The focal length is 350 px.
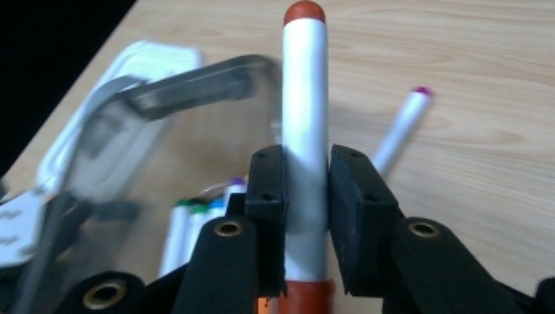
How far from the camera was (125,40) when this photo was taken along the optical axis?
1.766 ft

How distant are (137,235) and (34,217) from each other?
11.2 centimetres

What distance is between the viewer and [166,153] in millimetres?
386

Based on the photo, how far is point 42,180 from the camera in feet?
1.466

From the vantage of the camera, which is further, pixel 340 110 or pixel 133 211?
pixel 133 211

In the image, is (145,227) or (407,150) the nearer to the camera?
(407,150)

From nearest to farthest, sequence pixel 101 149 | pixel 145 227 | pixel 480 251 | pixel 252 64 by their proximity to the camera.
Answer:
pixel 252 64
pixel 480 251
pixel 101 149
pixel 145 227

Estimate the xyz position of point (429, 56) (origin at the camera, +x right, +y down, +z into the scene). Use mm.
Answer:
(137, -90, 313)

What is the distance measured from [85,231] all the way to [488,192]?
353 millimetres

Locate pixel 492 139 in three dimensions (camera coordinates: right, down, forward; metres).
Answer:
(0.160, -0.013, 0.259)

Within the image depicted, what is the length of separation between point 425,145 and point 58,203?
26.9 cm

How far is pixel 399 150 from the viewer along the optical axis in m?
0.283

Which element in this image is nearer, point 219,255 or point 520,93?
point 219,255

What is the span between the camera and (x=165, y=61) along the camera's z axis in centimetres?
46.1

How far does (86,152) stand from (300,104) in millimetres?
203

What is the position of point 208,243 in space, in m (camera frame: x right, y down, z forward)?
(-0.013, 0.017, 0.067)

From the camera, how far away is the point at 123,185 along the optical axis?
0.390m

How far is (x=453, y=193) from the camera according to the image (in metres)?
0.253

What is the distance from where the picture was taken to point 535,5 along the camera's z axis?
295 millimetres

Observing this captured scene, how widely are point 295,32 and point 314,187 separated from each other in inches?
1.92

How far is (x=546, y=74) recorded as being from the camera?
266mm

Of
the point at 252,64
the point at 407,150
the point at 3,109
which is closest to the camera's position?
the point at 252,64

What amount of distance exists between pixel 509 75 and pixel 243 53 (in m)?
0.269
